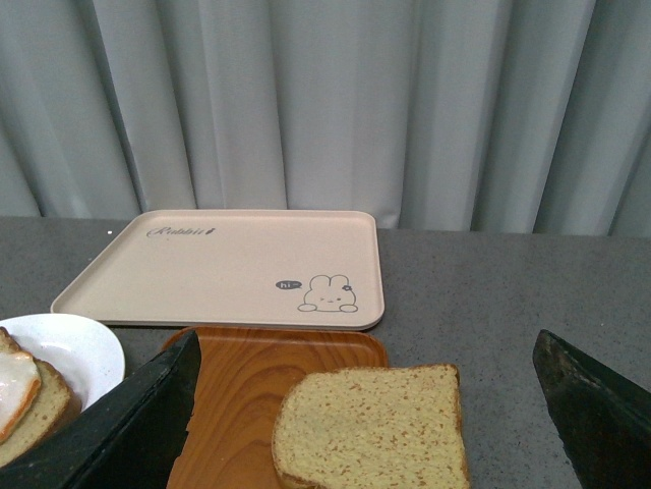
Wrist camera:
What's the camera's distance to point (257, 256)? Approximately 21.8 inches.
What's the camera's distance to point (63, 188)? Approximately 25.8 inches.
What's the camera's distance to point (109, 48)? Approximately 20.3 inches.
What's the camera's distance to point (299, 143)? Approximately 23.2 inches.
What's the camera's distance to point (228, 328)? Approximately 16.6 inches.
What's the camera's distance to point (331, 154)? Approximately 23.3 inches.
